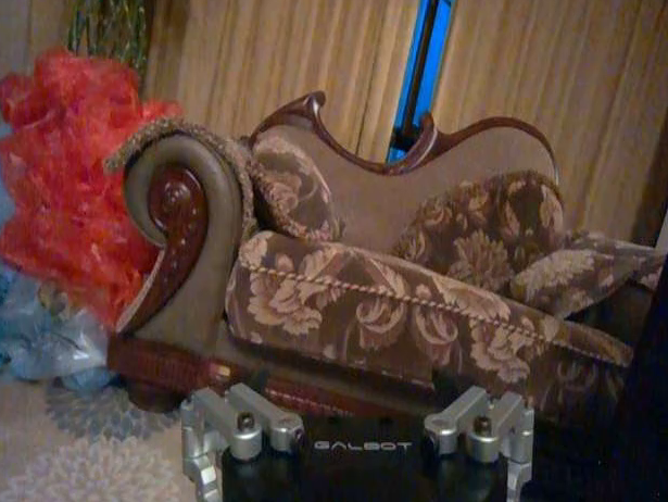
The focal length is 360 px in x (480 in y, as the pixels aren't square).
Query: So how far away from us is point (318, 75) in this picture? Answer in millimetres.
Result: Roughly 2321 mm.
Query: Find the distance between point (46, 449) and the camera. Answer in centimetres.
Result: Its depth is about 80.8 cm.
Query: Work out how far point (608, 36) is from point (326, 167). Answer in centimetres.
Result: 225.4 cm or so.
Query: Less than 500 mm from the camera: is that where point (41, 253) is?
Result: No
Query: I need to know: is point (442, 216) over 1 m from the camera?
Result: Yes
